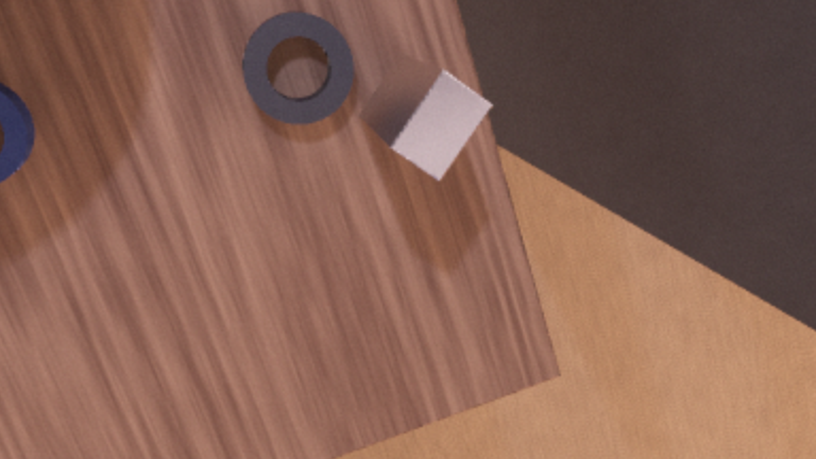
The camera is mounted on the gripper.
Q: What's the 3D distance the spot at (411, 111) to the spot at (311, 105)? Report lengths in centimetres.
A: 9.4 cm
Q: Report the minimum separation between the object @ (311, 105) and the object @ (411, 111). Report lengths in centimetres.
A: 1.3 cm
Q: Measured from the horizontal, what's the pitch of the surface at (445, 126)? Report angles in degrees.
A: 0 degrees
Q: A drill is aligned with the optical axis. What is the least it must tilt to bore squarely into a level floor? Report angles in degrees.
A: 17 degrees
